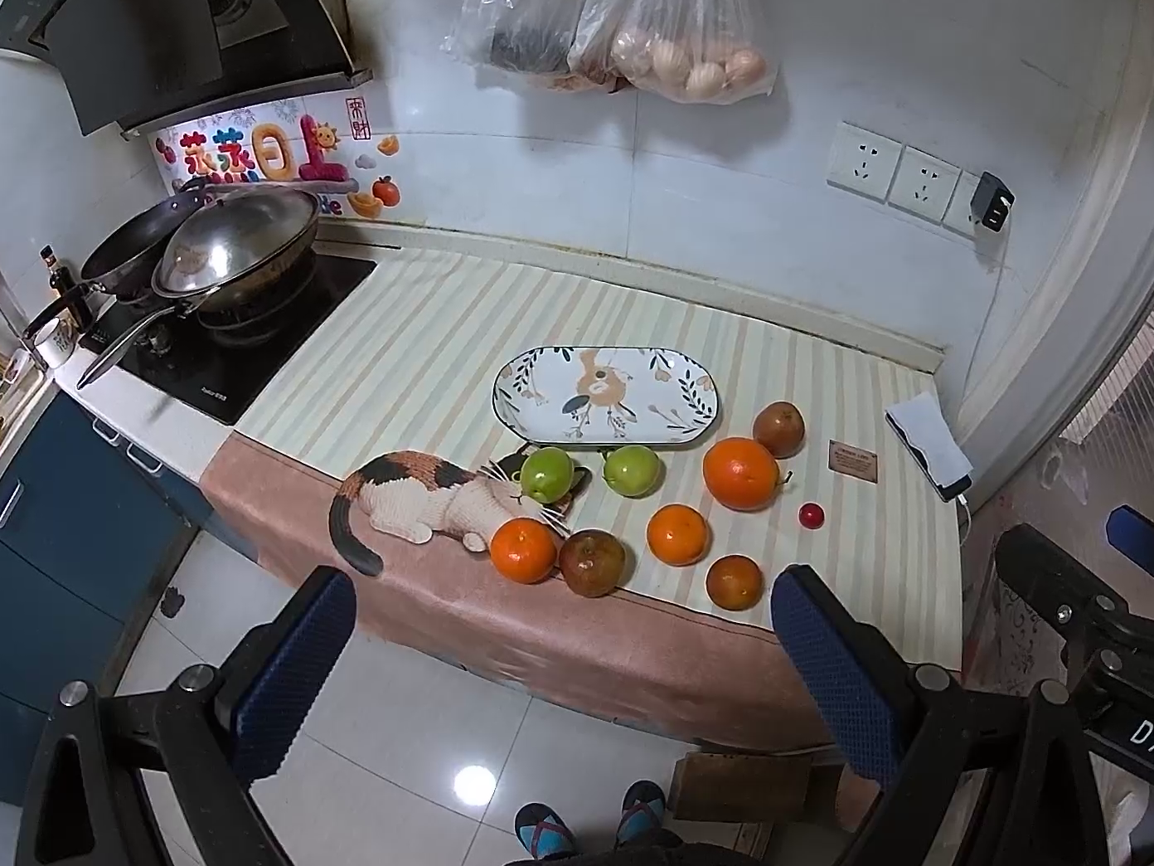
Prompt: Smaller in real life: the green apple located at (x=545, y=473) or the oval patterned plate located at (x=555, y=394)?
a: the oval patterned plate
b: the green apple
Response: b

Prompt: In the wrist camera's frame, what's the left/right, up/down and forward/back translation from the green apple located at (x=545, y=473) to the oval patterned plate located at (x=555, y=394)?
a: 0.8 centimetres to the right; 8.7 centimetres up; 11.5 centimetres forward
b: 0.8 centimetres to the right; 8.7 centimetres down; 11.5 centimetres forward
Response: a

